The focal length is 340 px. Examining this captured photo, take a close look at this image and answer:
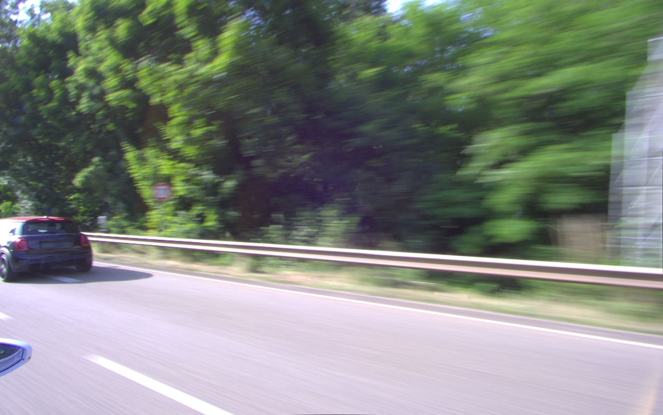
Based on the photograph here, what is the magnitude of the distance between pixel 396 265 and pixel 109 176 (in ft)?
53.9

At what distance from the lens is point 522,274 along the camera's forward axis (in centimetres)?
570

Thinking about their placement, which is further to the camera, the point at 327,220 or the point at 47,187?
the point at 47,187

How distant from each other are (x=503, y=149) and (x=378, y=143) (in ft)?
13.4

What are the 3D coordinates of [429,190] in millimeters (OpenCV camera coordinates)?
(3017, -700, 10550)

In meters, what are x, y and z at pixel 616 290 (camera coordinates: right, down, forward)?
(4.87, 1.26, 5.79)

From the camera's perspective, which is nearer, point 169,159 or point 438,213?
point 438,213

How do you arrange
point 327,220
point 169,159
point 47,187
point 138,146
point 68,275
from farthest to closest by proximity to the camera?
point 47,187 → point 138,146 → point 169,159 → point 327,220 → point 68,275

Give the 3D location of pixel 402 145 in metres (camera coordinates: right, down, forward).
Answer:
(2.30, -2.16, 11.09)

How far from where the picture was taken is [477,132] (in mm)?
11733

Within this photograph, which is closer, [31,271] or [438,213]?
[31,271]

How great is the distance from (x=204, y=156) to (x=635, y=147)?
13760 mm

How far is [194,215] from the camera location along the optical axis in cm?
1542

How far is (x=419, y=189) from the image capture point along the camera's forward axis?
10964 mm

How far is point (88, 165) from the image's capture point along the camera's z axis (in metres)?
20.0

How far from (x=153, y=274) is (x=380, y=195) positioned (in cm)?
775

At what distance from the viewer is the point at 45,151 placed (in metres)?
20.9

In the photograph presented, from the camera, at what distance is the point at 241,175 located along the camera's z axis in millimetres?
13773

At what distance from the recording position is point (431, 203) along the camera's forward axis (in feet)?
34.8

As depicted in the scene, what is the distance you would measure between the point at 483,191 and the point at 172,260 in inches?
382

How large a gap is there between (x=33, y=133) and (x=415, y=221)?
843 inches

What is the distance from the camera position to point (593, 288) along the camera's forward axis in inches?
214

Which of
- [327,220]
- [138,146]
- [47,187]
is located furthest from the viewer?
[47,187]
